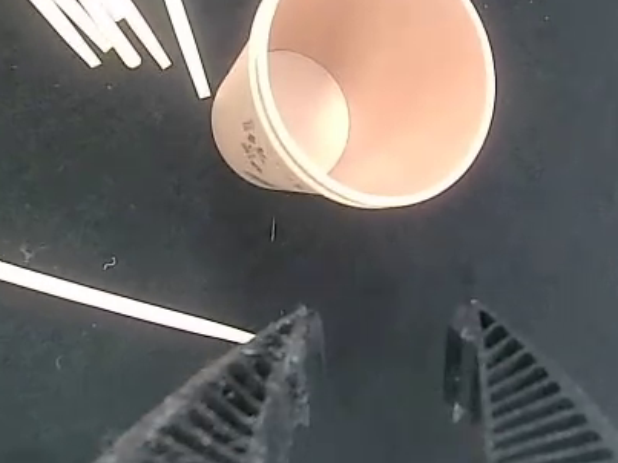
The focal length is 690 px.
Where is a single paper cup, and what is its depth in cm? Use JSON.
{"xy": [371, 82], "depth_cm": 26.6}
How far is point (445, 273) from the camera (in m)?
0.322
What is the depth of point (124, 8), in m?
0.255
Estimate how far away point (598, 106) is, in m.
0.367
